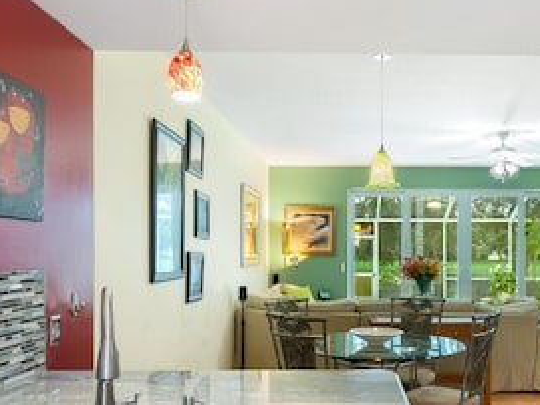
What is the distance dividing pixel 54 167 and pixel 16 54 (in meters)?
0.48

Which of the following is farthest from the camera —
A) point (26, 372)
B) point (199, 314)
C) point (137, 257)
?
point (199, 314)

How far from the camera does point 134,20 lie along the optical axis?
259 cm

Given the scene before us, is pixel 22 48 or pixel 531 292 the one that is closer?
pixel 22 48

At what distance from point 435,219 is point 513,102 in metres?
3.82

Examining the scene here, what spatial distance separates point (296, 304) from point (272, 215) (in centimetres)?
390

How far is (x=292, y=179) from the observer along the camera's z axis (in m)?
8.76

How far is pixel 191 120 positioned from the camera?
4.80 meters

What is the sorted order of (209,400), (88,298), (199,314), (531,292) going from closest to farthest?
(209,400)
(88,298)
(199,314)
(531,292)

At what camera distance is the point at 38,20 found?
2499 mm

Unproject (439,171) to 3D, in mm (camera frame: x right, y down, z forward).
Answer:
(2602, -458, 8336)

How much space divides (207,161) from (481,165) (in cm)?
470

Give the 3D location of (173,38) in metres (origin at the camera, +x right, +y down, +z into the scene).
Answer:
(-0.41, -0.74, 2.78)

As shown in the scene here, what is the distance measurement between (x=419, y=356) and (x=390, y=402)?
1.50 metres

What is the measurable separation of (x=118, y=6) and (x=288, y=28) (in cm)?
69

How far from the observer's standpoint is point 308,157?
8.05 m

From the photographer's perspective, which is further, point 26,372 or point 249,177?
point 249,177

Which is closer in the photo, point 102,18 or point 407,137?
point 102,18

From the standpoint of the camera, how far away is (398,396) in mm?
1847

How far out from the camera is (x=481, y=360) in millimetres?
3216

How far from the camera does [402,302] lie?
478 centimetres

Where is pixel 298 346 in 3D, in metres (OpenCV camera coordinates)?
(0.20, 0.91, 3.54)

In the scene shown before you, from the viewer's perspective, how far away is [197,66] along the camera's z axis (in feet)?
7.47
